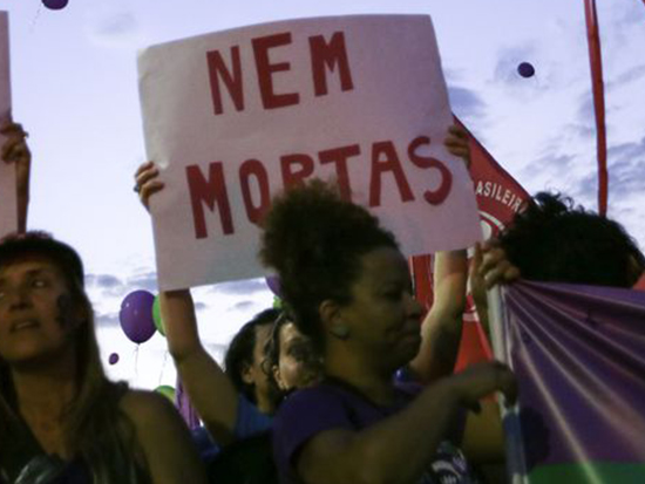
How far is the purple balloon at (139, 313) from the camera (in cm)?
1083.6
